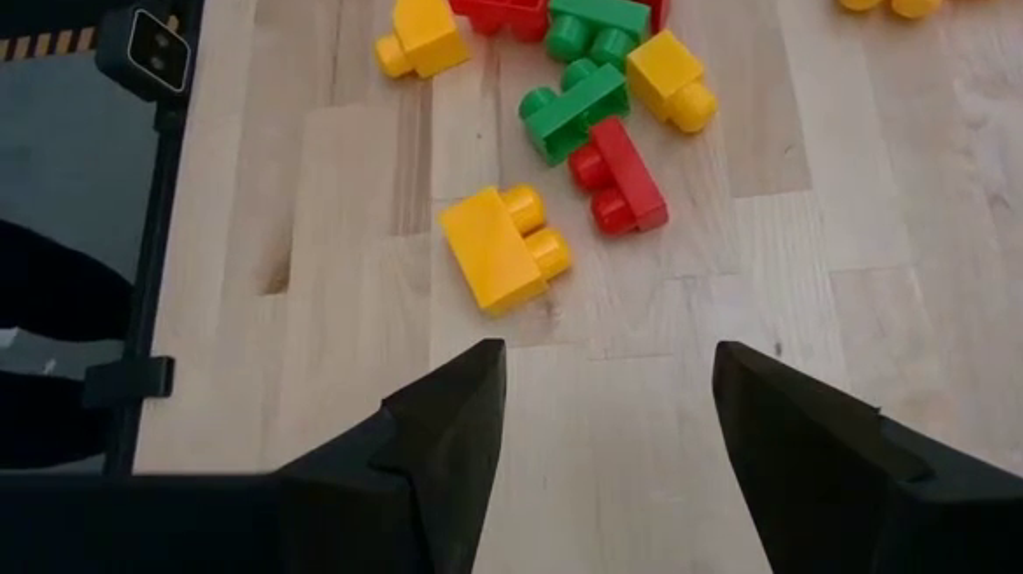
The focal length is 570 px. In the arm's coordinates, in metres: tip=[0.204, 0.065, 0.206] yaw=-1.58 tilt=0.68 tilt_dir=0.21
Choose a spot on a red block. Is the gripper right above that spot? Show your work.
Red block: pixel (605, 163)
Spot straight below the gripper: (651, 410)
Error right in the image ≈ -0.019 m
Error up in the image ≈ 0.138 m
Image right, in the arm's axes = (cos(yaw), sin(yaw)) = (cos(-1.58), sin(-1.58)) = (-0.009, -1.000)
Image up, in the arm's axes = (-sin(yaw), cos(yaw)) = (1.000, -0.009)
Move = error right * image right + error up * image up = -0.019 * (-0.009, -1.000) + 0.138 * (1.000, -0.009) = (0.138, 0.018) m
New position = tip + move = (0.204, 0.065) + (0.138, 0.018) = (0.342, 0.083) m
Length of the move = sqrt(0.138^2 + 0.018^2) = 0.139 m
Lined up (within 0.02 m)? 0.139 >= 0.02, so no
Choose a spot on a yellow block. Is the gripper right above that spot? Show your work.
Yellow block: pixel (426, 48)
Spot straight below the gripper: (651, 410)
Error right in the image ≈ -0.132 m
Error up in the image ≈ 0.226 m
Image right, in the arm's axes = (cos(yaw), sin(yaw)) = (cos(-1.58), sin(-1.58)) = (-0.009, -1.000)
Image up, in the arm's axes = (-sin(yaw), cos(yaw)) = (1.000, -0.009)
Move = error right * image right + error up * image up = -0.132 * (-0.009, -1.000) + 0.226 * (1.000, -0.009) = (0.227, 0.130) m
New position = tip + move = (0.204, 0.065) + (0.227, 0.130) = (0.431, 0.195) m
Length of the move = sqrt(0.227^2 + 0.130^2) = 0.262 m
Lined up (within 0.02 m)? 0.262 >= 0.02, so no
